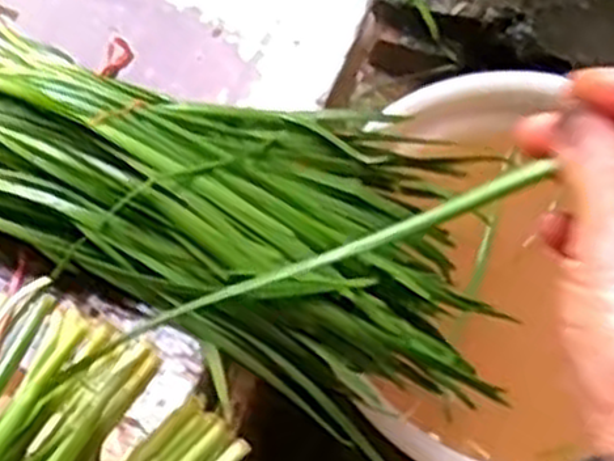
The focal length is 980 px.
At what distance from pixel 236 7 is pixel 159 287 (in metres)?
0.244

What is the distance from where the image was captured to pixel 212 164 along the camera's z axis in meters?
0.637

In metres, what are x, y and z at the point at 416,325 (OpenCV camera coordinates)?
(0.074, 0.065, 0.673)

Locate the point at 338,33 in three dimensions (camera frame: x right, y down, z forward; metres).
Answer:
(0.022, -0.144, 0.738)

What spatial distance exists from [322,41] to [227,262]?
208 mm

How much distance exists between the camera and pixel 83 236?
0.604 metres

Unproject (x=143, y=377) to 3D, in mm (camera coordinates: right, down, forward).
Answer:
(-60, 54, 356)

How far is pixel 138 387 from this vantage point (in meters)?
0.356

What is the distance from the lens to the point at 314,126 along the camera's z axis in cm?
70.6

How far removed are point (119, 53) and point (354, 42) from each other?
173 mm

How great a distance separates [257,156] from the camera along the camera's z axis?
66.4 cm

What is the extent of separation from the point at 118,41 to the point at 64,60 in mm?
41

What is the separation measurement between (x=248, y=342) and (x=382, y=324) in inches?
3.53

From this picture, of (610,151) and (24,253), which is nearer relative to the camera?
(610,151)

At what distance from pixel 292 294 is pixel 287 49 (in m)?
0.209

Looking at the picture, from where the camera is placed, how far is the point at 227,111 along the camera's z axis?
27.14 inches

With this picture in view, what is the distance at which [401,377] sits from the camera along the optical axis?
670mm

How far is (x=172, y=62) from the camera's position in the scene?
72.2 centimetres

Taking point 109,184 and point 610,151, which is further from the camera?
point 109,184

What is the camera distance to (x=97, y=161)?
2.014 feet
